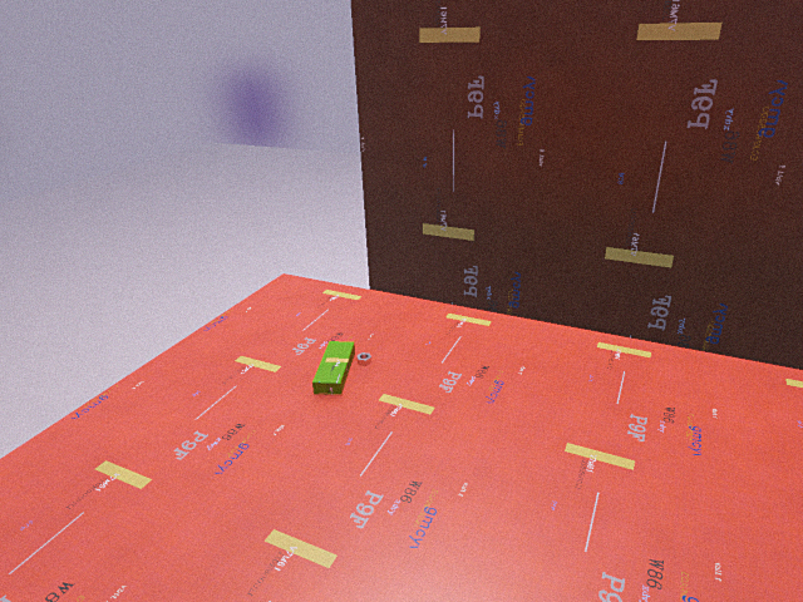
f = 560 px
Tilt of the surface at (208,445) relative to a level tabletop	0 deg
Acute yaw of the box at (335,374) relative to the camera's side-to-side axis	84 deg
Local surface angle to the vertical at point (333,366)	90 deg
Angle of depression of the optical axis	28 deg
